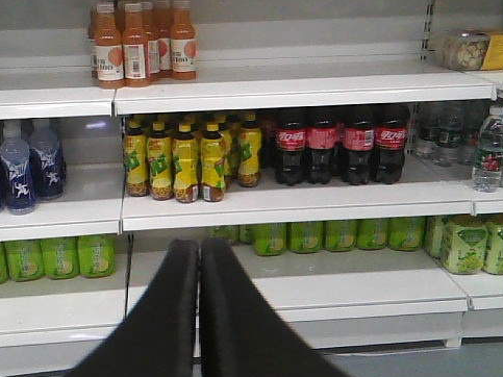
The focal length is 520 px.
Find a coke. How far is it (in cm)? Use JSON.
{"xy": [290, 132], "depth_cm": 135.4}
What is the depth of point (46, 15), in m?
1.41
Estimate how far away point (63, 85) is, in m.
1.29
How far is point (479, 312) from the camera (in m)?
1.38
